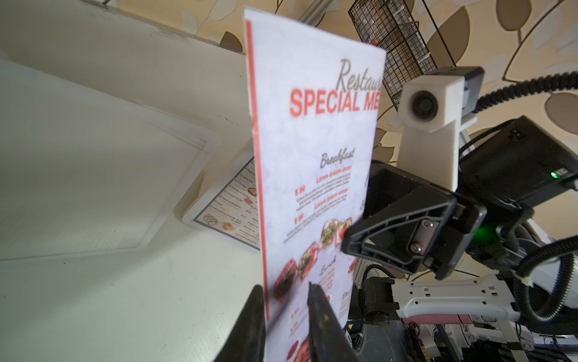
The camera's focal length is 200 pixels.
<question>Estimate how far from the lens the surface at (117, 234) is.
(A) 15.1 inches
(B) 9.0 inches</question>
<answer>(B) 9.0 inches</answer>
<question>Along the camera's optical axis, how much farther is the surface at (409, 45) than the surface at (166, 282)?
(A) 5.8 inches
(B) 3.1 inches
(C) 20.4 inches
(D) 10.8 inches</question>
<answer>(D) 10.8 inches</answer>
<question>From the camera, how far is the surface at (81, 310)?
(A) 4.6 inches
(B) 2.5 inches
(C) 1.4 inches
(D) 8.5 inches</question>
<answer>(D) 8.5 inches</answer>
<question>Checking: how far is the surface at (117, 234) from the surface at (166, 282)?
(A) 3.7 inches
(B) 5.5 inches</question>
<answer>(A) 3.7 inches</answer>
<question>Estimate the distance between the camera and the surface at (56, 234).
(A) 5.4 inches
(B) 7.7 inches
(C) 3.7 inches</question>
<answer>(B) 7.7 inches</answer>
